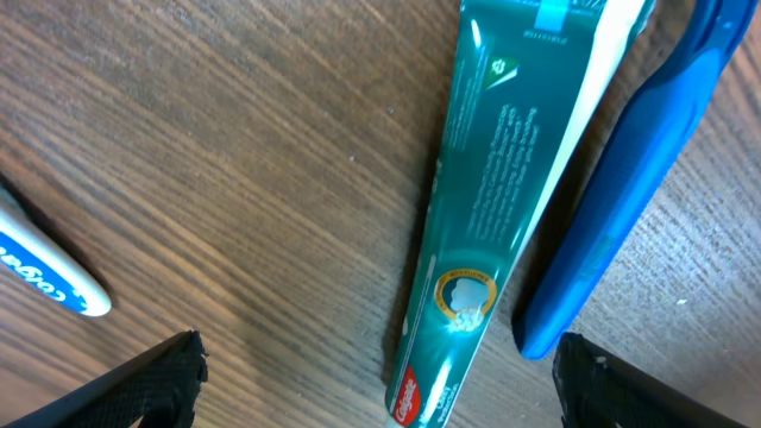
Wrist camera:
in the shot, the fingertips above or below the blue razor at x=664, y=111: below
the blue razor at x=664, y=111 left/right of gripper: right
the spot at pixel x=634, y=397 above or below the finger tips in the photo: below
